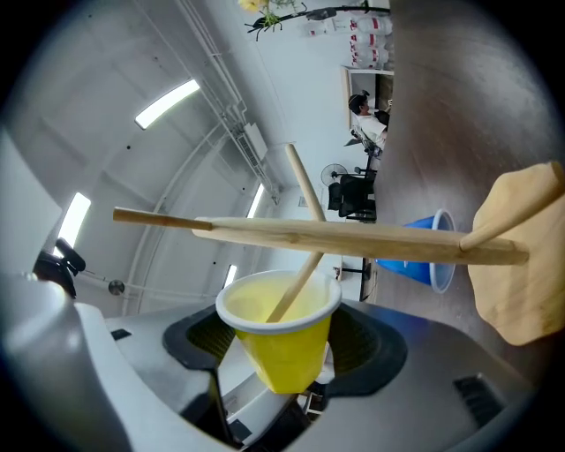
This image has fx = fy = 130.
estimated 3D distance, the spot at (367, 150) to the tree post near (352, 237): 1.9 m
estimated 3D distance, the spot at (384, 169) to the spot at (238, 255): 3.5 m
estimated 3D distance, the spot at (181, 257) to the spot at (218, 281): 1.1 m
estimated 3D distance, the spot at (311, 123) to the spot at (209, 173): 2.6 m
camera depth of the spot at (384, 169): 0.5 m
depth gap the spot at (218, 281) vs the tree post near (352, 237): 2.8 m
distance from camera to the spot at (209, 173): 2.5 m
